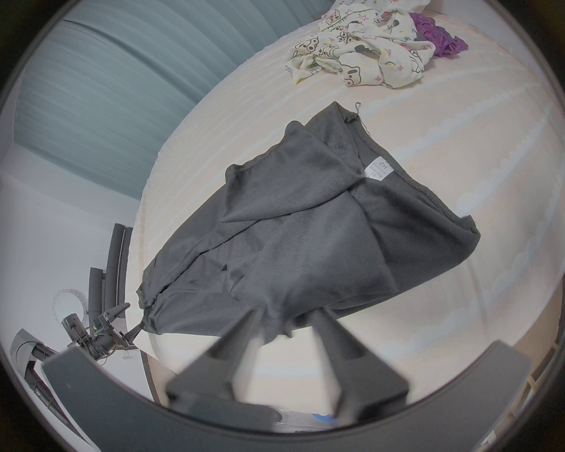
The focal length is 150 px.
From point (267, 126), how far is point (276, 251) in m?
0.23

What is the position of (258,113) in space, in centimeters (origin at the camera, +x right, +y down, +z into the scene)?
(-5.2, -24.2, 28.0)

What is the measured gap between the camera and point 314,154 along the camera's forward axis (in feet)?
0.48

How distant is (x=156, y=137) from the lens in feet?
3.85

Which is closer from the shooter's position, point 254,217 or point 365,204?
point 365,204

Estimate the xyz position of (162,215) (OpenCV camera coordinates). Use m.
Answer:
(-0.391, -0.036, 0.417)

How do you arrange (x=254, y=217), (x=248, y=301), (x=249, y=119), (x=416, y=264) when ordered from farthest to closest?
(x=249, y=119) → (x=254, y=217) → (x=248, y=301) → (x=416, y=264)

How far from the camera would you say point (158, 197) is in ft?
1.71

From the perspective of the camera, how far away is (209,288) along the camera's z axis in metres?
0.19

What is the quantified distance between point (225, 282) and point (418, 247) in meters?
0.20

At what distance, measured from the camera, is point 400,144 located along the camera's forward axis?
12.3 cm

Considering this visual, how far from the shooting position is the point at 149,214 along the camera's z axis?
54.5 centimetres

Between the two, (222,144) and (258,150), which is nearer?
(258,150)

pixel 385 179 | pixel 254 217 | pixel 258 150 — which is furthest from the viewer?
pixel 258 150

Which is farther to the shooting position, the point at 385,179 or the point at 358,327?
the point at 385,179

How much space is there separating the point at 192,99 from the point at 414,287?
5.633 ft

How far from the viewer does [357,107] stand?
160 mm

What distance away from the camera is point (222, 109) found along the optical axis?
16.82 inches

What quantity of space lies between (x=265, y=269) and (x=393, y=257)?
113 mm

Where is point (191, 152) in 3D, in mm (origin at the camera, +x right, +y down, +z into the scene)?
(-303, -248, 433)

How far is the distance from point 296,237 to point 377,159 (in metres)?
0.11

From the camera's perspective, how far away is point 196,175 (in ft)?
1.12

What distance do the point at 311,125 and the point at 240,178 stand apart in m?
0.12
